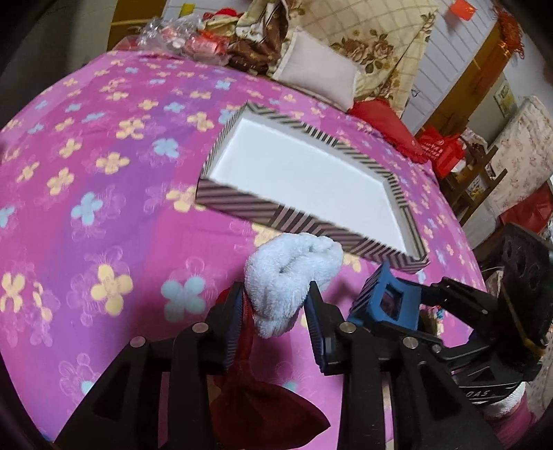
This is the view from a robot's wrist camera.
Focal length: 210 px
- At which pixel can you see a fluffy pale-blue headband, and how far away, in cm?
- <290, 270>, 12 centimetres
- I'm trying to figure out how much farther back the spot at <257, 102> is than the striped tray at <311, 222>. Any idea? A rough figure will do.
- It's 21 centimetres deeper.
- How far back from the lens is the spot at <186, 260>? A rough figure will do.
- Approximately 17 centimetres.
